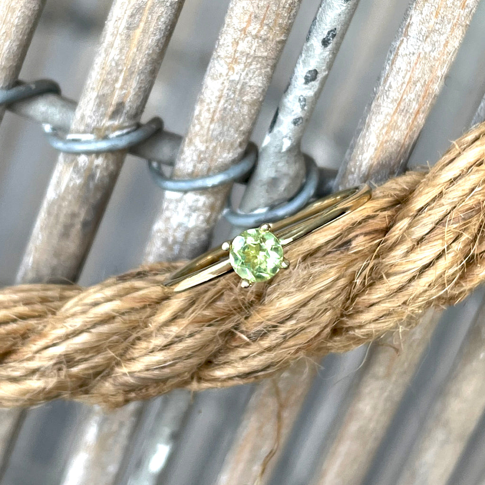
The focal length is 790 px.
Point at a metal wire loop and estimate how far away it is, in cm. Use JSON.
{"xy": [103, 143], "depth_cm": 7.6}
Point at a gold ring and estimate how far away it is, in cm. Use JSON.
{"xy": [266, 244], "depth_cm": 6.8}
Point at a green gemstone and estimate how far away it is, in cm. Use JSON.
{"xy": [256, 255], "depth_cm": 6.7}
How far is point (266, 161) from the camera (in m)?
0.078
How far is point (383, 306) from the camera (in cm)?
7.1
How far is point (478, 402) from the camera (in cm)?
8.9
